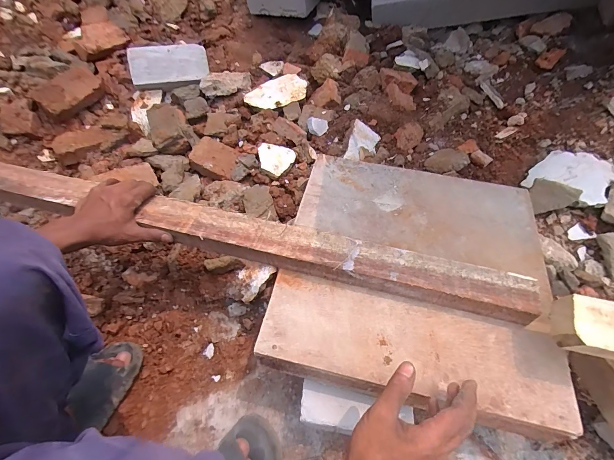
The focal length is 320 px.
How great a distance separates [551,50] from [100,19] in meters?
1.401

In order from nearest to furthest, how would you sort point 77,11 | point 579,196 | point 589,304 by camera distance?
point 589,304, point 579,196, point 77,11

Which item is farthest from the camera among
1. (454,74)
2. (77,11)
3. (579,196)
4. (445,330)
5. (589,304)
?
(77,11)

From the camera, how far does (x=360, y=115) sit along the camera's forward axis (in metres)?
0.796

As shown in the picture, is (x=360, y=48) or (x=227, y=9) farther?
(x=227, y=9)

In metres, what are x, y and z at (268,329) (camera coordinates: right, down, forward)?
(-0.054, 0.140, 0.450)

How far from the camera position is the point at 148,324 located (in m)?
0.656

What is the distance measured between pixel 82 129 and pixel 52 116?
86 mm

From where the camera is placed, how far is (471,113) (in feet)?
2.702

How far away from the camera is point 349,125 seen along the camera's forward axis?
0.793m

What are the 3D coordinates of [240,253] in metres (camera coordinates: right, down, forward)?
(-0.103, 0.037, 0.497)

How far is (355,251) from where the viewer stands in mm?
474

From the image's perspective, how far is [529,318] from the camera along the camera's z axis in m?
0.430

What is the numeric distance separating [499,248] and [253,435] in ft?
1.641

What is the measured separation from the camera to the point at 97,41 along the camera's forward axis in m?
0.994

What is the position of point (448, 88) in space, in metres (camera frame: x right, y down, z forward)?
(0.373, -0.374, 0.841)

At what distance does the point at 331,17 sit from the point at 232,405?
1.074 meters

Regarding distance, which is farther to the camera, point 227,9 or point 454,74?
point 227,9

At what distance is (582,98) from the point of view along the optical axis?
0.755 m

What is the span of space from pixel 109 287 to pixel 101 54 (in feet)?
2.460

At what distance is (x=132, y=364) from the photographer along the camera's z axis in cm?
58.8

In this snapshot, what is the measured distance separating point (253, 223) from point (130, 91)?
770 millimetres

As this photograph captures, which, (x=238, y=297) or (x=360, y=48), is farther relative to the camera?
(x=360, y=48)
